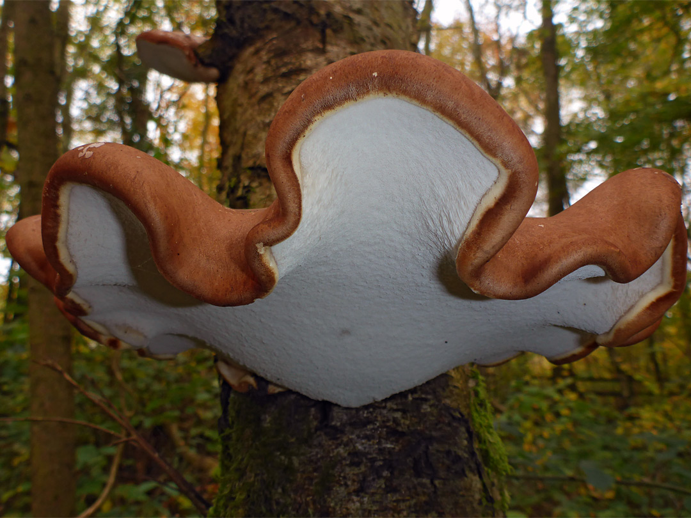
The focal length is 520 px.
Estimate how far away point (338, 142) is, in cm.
16.7
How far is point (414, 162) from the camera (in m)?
0.170
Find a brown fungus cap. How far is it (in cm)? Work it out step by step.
Position in the image: (375, 249)
Edge pixels: (7, 240), (684, 244)
Span in pixels = sqrt((684 - 7)^2 + (244 - 240)^2) = 677 px
True span: about 25.0 cm
Depth = focal length * true span / span in pixels = 520 * 25.0 / 677 = 19.2 cm
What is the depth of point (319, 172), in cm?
17.2
